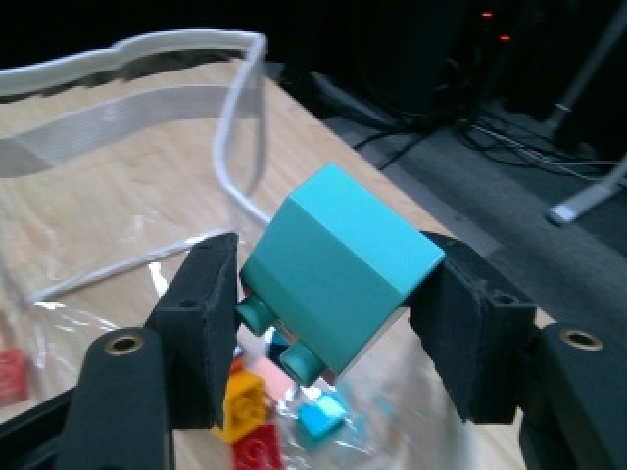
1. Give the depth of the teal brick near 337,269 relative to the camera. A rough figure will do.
I'd say 8 cm.
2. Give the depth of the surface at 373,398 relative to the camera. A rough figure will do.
I'd say 33 cm.
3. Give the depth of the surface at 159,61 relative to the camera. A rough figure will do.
I'd say 25 cm.
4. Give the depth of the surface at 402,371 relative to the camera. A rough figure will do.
I'd say 35 cm.
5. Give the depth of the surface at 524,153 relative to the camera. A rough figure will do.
I'd say 187 cm.
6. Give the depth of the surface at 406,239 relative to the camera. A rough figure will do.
I'd say 8 cm.
